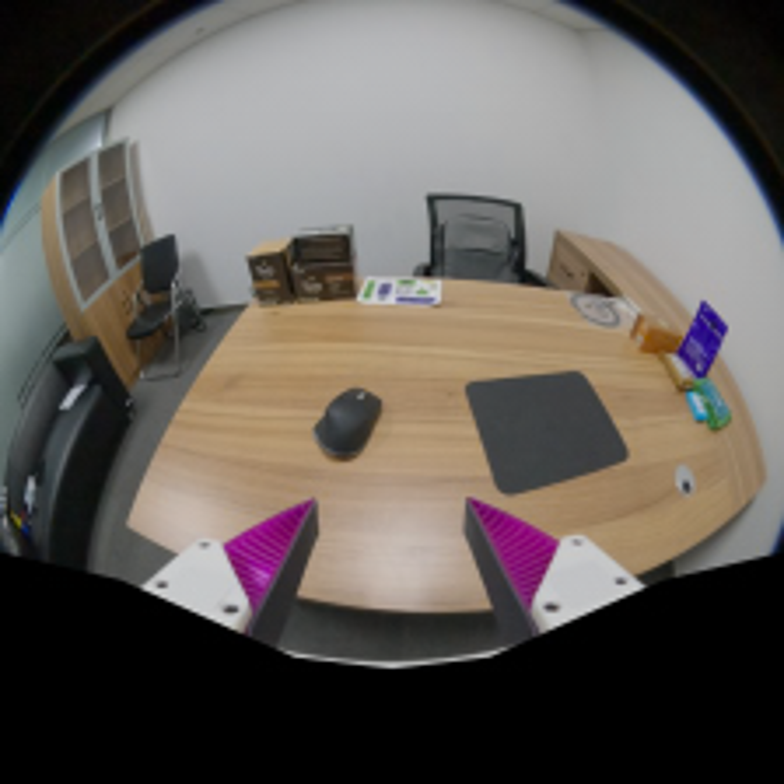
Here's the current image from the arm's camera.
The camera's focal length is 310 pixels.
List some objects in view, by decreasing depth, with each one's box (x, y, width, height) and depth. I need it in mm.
1. black chair: [126, 234, 80, 148], 1741 mm
2. black chair: [413, 192, 137, 95], 1035 mm
3. white printed paper: [357, 276, 84, 28], 750 mm
4. brown cardboard box: [290, 262, 67, 39], 669 mm
5. brown cardboard box: [248, 238, 46, 66], 639 mm
6. black mouse pad: [466, 371, 160, 123], 429 mm
7. black computer mouse: [315, 388, 67, 70], 405 mm

